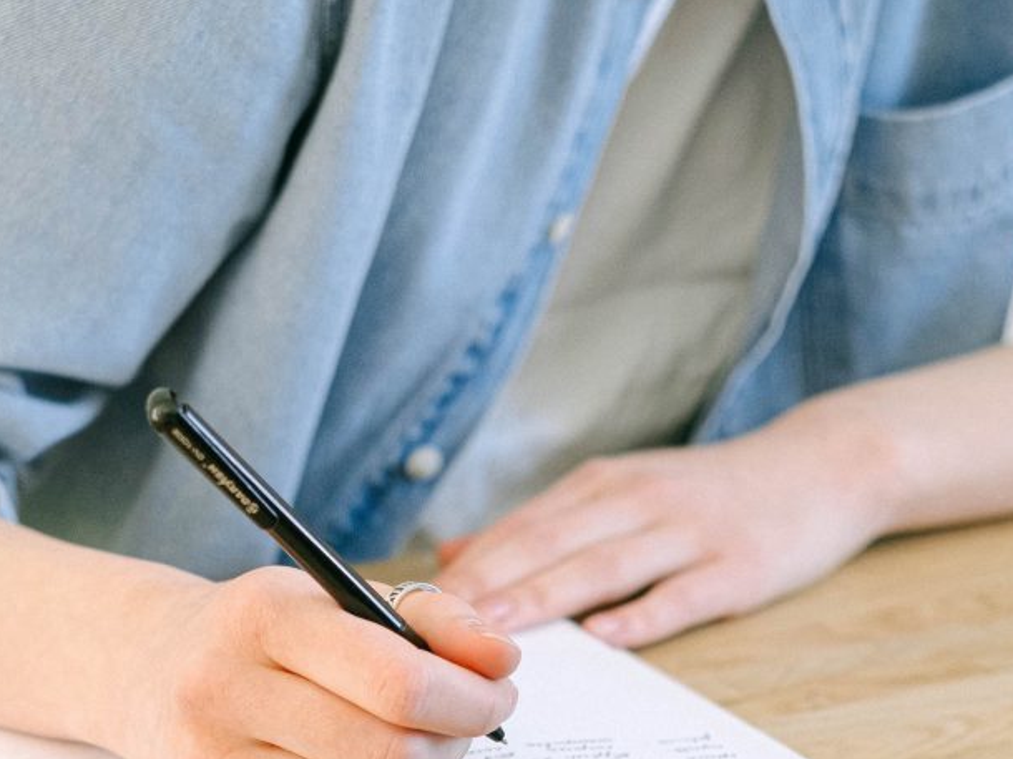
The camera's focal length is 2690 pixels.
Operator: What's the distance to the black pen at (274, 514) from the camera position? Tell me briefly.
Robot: From the viewpoint of this photo, the black pen at (274, 514) is 62.7 centimeters away.
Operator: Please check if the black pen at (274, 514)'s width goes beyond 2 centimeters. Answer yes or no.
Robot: no
